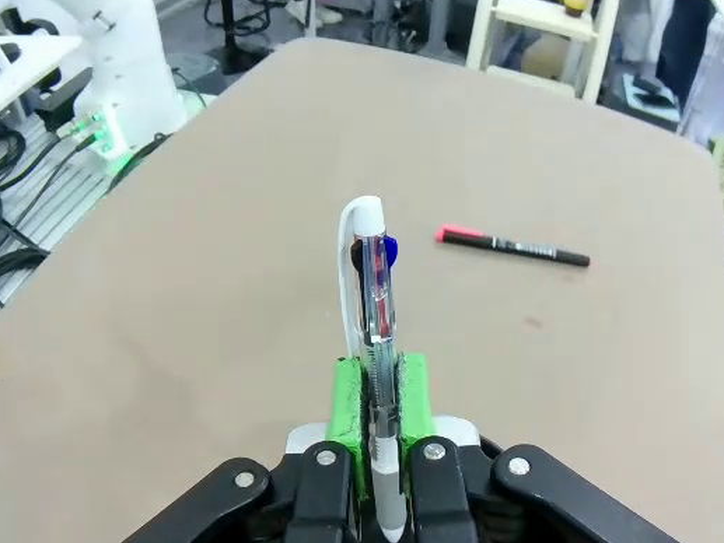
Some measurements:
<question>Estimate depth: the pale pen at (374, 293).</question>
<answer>roughly 124 mm</answer>
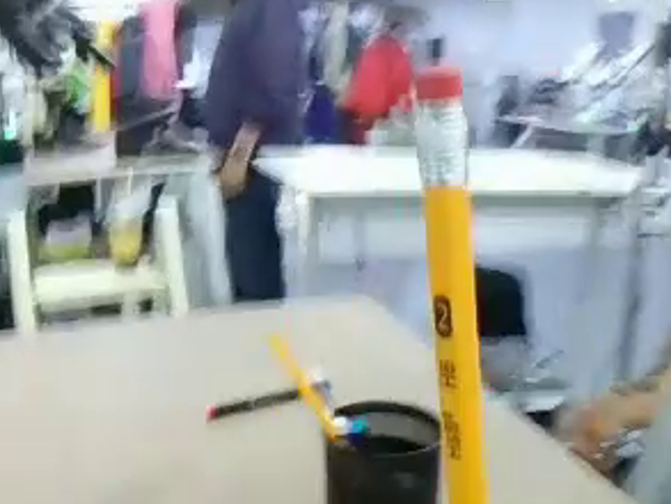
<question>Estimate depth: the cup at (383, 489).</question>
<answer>roughly 493 mm</answer>
